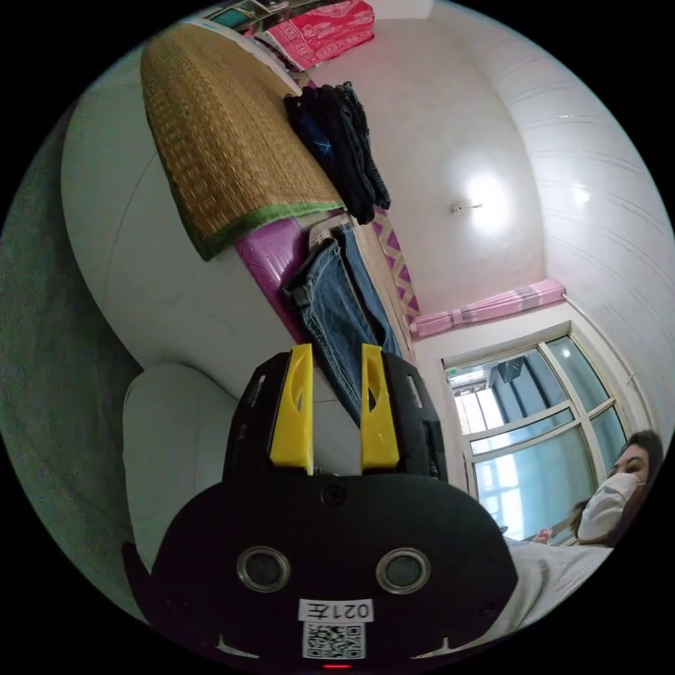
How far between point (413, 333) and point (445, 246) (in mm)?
1038

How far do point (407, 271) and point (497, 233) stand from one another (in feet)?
3.690

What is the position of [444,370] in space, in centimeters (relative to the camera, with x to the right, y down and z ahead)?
(98.8, 24.3, 173.3)

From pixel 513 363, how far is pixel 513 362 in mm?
27

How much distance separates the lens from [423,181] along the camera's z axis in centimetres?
139.9

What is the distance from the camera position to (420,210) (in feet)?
5.202

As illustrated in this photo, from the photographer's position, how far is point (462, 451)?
3.914ft

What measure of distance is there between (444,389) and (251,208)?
1.849 m

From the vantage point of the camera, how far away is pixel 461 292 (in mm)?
1993

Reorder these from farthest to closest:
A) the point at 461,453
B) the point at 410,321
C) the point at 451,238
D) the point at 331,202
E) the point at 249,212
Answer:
the point at 410,321
the point at 451,238
the point at 461,453
the point at 331,202
the point at 249,212

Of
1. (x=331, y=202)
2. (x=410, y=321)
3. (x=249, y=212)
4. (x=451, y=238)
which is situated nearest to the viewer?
(x=249, y=212)

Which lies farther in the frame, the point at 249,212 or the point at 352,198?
the point at 352,198

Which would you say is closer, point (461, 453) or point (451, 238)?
point (461, 453)

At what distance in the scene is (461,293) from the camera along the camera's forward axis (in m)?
2.003

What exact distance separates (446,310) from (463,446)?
60.90 inches

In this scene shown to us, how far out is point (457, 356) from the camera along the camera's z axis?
1.769m

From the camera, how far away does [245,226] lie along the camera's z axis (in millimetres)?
124

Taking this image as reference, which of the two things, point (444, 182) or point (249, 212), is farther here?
point (444, 182)

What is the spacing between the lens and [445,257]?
5.970 ft

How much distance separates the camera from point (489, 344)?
165.8 cm

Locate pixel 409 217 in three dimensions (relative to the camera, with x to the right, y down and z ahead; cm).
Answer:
(67.4, -125.2, 165.3)

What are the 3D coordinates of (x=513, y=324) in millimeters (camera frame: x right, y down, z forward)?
(1867, -218, 1653)

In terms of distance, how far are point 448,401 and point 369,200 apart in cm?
161.4
